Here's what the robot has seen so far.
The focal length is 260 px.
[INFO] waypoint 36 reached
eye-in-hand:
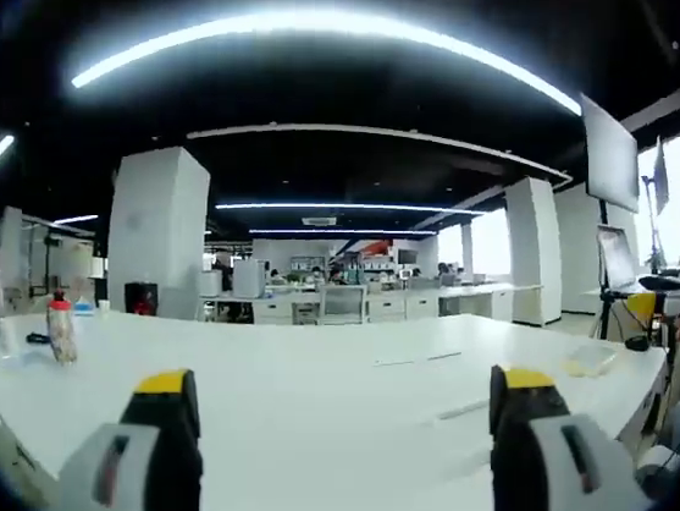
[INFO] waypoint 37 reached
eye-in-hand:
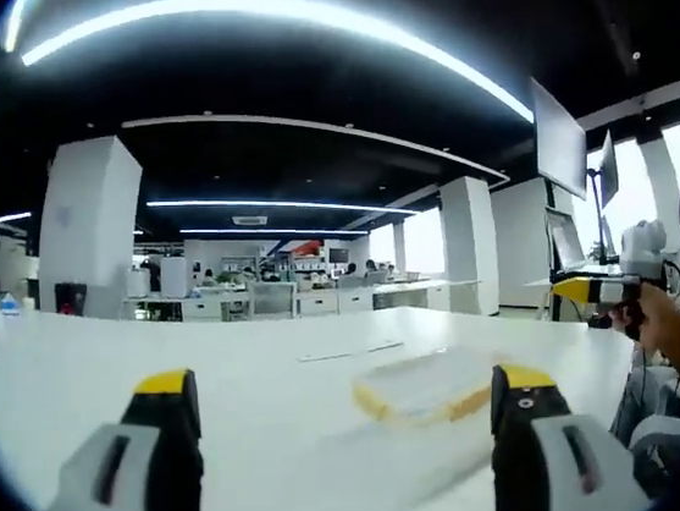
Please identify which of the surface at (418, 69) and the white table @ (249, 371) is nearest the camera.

the white table @ (249, 371)

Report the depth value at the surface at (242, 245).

585 centimetres

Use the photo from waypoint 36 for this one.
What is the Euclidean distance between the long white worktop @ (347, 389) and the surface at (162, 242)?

282 centimetres

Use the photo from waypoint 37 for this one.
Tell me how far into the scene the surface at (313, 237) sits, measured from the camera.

616 centimetres

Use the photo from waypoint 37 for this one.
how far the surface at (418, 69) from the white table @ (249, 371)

279 centimetres

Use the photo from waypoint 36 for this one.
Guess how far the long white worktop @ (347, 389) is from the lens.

51 centimetres

